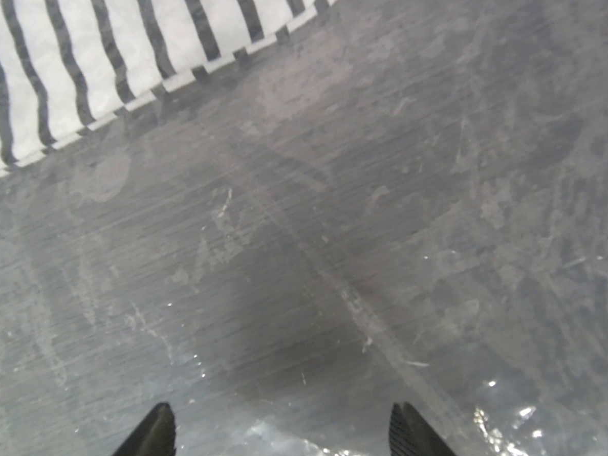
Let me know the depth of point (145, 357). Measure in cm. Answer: 13.1 centimetres
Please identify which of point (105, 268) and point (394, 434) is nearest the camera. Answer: point (394, 434)
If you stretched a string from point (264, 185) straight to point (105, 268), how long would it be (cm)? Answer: 7.2 centimetres
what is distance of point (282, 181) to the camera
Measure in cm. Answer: 13.0 centimetres
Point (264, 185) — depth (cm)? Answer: 13.1 centimetres
